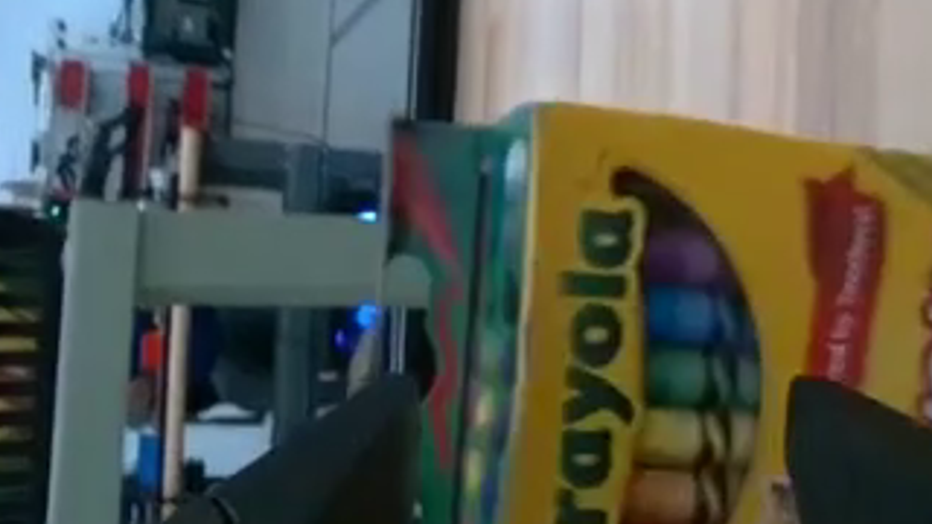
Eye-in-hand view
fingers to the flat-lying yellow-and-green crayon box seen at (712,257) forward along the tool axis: 2 cm
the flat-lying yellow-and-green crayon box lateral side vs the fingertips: right
